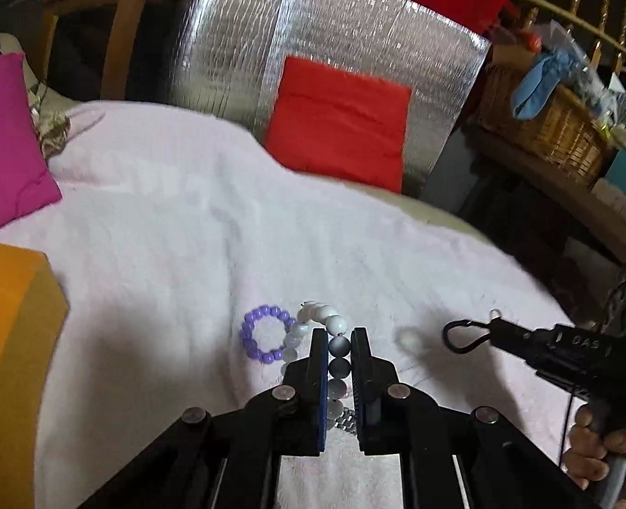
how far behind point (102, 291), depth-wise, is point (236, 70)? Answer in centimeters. Measured from the camera, point (236, 70) sits behind point (102, 291) by 53.9 cm.
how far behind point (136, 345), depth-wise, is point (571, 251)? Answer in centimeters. Measured from the camera, point (571, 251) sits behind point (136, 345) by 44.3 cm.
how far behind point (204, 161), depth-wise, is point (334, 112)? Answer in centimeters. Measured from the camera, point (334, 112) sits behind point (204, 161) by 28.0 cm.
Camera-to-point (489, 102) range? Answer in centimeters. Point (489, 102) appears at a camera distance of 63.6 cm.
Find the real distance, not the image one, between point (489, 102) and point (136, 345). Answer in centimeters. Point (136, 345) lies at a distance from point (489, 102) of about 94.1 cm.
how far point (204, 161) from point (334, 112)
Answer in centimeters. The real-world distance between point (204, 161) and point (334, 112) is approximately 43.6 cm.
